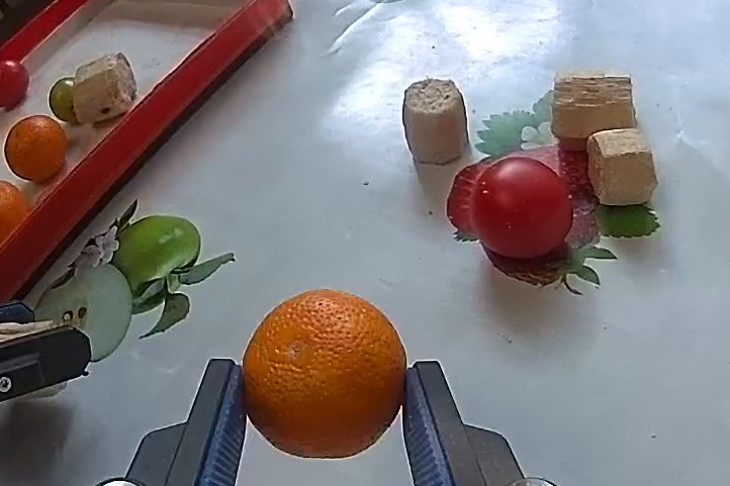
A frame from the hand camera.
If every pixel's y were replaced by height minus y, which side would the tan cake block at [620, 158] land on, left or right?
(A) right
(B) left
A
With +z pointing forward from the camera, does the orange at [323, 363] have the lesser z coordinate compared with the tan cake block at [620, 158]?
(A) yes
(B) no
A
If you rotated the image a full 360 degrees, which side of the tan cake block at [620, 158] would the orange at [323, 363] be on, right or left?
(A) right
(B) left
B
Would the claim 'the red tomato at [519, 203] sits to the left of the orange at [323, 363] from the camera's view' be accurate?
(A) yes
(B) no
B
Reading the photo row by row from the top, which of the tan cake block at [620, 158] or the orange at [323, 363] would you reach first?
(A) the tan cake block
(B) the orange
A
If you index the photo as a matrix with rows counted from the top, does the orange at [323, 363] sit in a later row than the red tomato at [519, 203]?
(A) no
(B) yes
B
